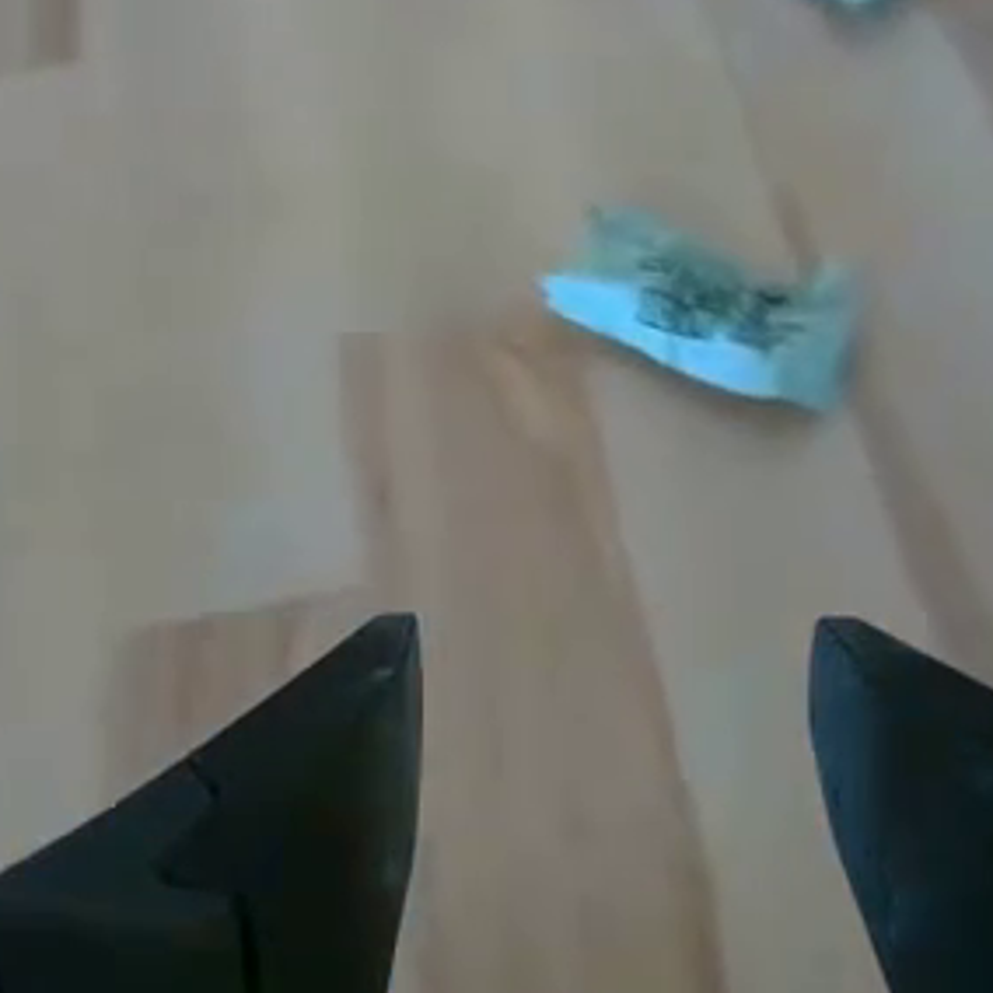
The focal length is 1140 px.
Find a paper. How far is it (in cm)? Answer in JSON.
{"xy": [743, 333], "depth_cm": 19.2}
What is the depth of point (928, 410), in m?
0.195
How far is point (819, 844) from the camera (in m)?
0.165
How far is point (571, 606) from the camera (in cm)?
18.2
